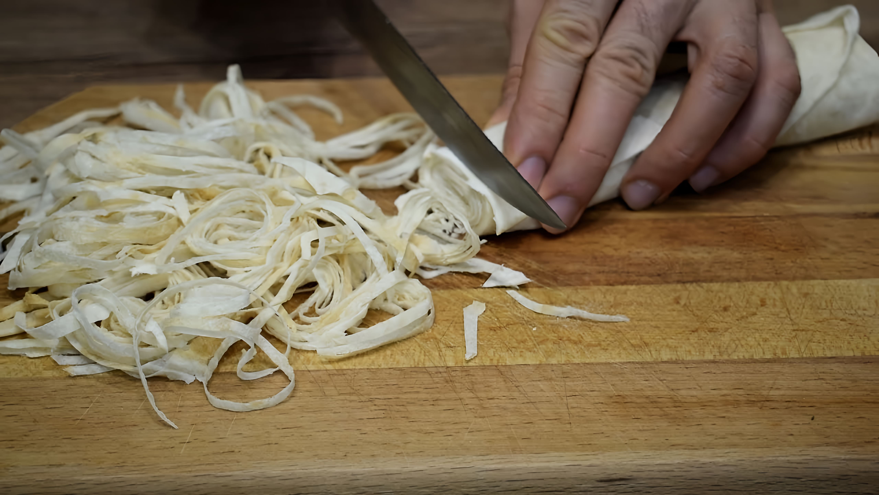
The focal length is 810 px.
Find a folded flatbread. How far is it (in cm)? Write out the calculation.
Location: (810, 118)
Endpoints: (423, 185), (876, 58)
Size in pixels = sqrt((876 - 423)^2 + (185 - 58)^2) = 470 px
Real size: about 16.5 cm
Distance from the camera = focal length * real size / size in pixels = 810 * 16.5 / 470 = 28.4 cm
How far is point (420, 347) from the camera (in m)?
0.227
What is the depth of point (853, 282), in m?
0.244
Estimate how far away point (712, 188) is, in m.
0.284
